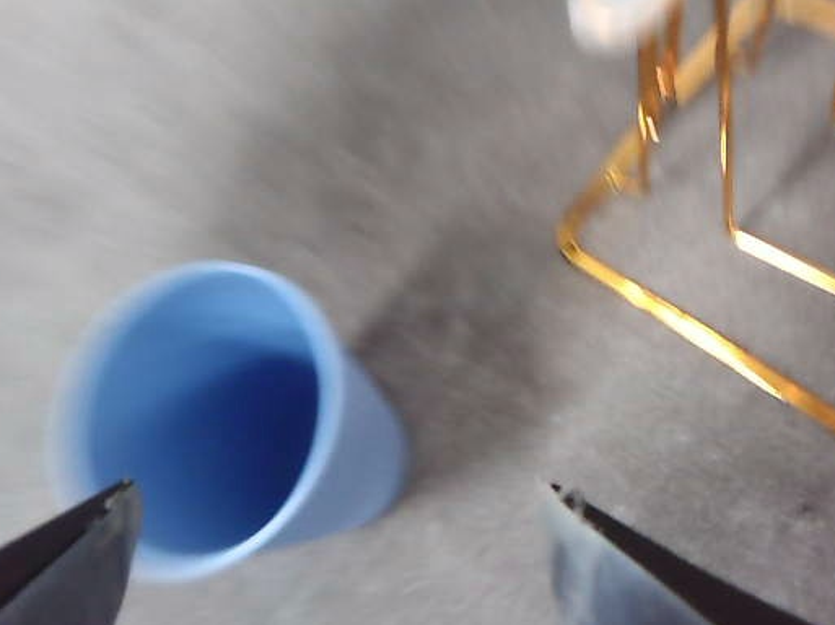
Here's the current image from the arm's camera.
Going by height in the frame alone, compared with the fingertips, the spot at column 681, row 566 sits lower.
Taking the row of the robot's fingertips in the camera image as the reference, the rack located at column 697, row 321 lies above it.
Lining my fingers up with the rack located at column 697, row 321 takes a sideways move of 0.121 meters to the right.
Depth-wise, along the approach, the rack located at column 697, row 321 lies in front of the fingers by 0.128 meters.
